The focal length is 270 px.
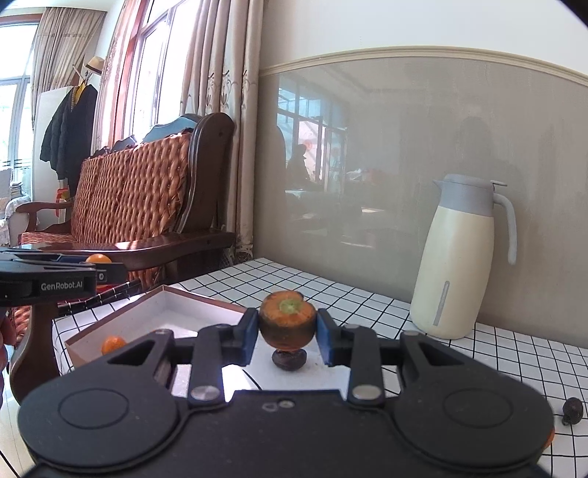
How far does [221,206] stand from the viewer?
773mm

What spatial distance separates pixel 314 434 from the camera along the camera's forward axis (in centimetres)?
4.5

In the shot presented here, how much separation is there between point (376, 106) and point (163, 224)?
2.003 ft

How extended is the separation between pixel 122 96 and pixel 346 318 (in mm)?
2128

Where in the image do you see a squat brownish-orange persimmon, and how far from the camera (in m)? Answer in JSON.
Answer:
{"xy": [287, 325], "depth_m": 0.127}

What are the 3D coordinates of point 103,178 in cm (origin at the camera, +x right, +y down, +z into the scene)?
(-93.6, -36.4, 113.1)

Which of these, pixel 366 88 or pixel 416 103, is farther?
pixel 366 88

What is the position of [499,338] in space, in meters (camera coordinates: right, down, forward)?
(0.398, 0.166, 0.379)

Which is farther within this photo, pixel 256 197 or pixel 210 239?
pixel 256 197

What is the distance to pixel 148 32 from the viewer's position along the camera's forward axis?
1.382 metres

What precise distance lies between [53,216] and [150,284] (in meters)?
2.040

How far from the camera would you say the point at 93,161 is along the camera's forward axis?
1342mm

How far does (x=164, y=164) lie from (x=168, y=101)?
2.608 ft

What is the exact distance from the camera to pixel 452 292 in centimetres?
37.4

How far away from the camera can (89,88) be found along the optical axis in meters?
1.570

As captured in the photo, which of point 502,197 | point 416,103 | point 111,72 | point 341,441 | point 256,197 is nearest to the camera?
point 341,441

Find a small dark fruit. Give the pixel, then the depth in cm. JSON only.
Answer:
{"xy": [289, 359], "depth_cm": 31.8}

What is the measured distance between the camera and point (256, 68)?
0.659m

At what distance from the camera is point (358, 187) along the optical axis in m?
0.594
